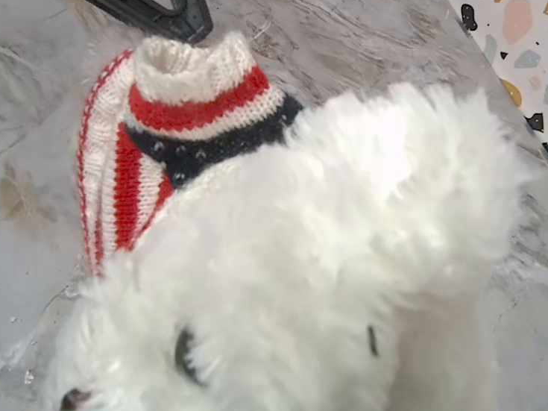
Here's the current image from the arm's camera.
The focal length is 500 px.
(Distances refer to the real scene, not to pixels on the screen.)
Prompt: what is distance between pixel [523, 289] and pixel [18, 17]
Response: 53.4 cm

Prompt: At what distance from the camera does pixel [271, 27] appear?
Response: 56.5 cm

Prompt: For the log: distance between pixel [271, 27] and pixel [51, 221]?
Response: 32.4 cm

Prompt: I'd like the distance from the camera to pixel [523, 289].
Response: 50.2 cm

Prompt: I'd like to know which is nearer the camera: pixel [51, 221] or pixel [364, 34].
Response: pixel [51, 221]

